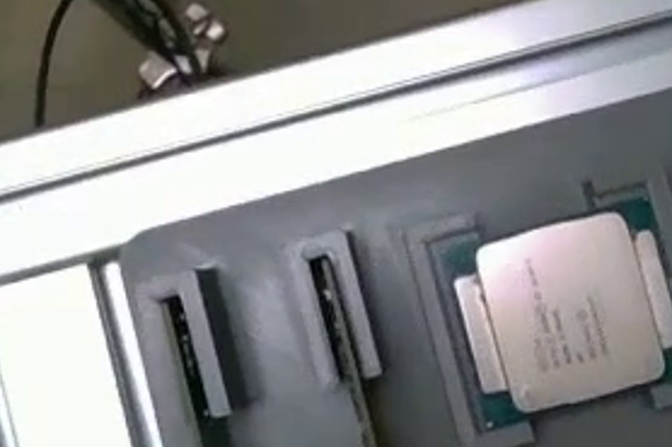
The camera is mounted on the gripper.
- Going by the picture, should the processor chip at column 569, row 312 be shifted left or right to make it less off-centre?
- left
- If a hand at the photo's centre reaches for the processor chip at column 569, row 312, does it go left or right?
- right
